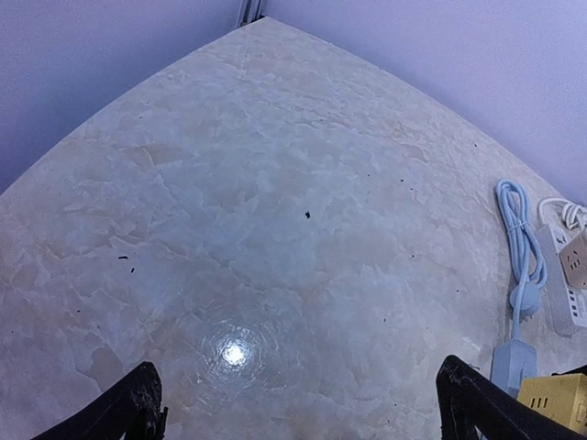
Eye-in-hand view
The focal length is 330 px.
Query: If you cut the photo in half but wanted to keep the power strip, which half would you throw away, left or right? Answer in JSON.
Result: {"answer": "left"}
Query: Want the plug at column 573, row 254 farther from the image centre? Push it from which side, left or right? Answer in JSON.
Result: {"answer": "left"}
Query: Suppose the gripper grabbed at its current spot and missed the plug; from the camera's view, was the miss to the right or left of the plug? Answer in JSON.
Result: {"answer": "left"}
